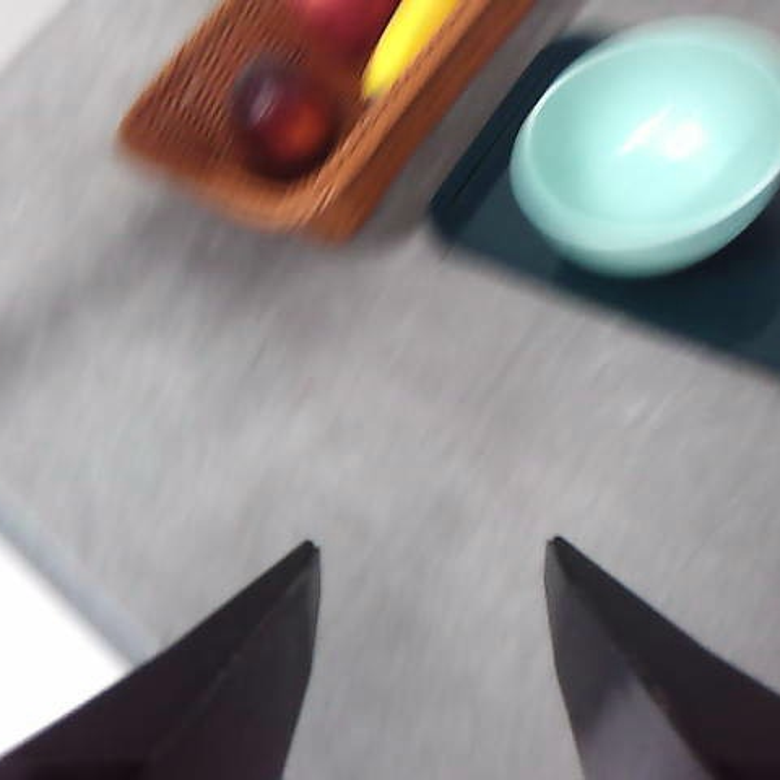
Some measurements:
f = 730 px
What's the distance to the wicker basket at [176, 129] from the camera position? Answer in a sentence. The wicker basket at [176, 129] lies at roughly 49.1 cm from the camera.
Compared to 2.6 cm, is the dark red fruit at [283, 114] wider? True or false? true
